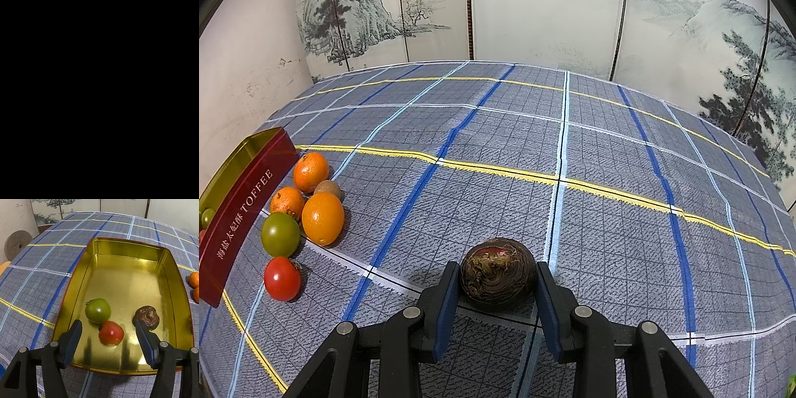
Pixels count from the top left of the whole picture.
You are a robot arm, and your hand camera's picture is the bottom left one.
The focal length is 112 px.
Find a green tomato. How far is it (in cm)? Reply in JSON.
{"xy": [98, 310], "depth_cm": 14.6}
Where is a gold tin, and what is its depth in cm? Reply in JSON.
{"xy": [79, 271], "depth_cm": 18.0}
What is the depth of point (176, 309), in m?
0.171
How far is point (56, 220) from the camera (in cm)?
107.9
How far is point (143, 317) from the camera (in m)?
0.152
